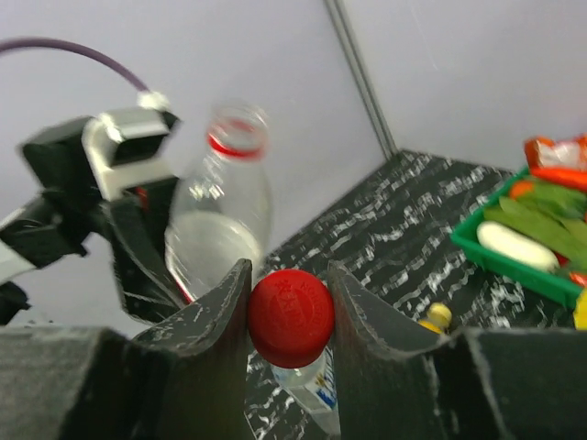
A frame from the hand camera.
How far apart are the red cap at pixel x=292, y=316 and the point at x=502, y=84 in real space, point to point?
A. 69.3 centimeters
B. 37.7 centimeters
A
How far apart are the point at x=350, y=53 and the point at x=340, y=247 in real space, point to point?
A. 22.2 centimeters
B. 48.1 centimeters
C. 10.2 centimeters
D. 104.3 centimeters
B
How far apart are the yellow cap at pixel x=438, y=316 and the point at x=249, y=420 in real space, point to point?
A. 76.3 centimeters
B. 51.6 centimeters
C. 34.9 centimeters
C
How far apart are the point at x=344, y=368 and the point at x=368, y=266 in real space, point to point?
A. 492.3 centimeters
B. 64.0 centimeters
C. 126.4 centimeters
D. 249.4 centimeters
B
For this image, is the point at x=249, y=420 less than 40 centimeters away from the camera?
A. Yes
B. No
B
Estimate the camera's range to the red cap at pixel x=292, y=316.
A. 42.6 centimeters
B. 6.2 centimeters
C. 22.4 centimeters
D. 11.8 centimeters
D
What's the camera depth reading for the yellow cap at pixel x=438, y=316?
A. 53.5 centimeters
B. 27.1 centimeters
A
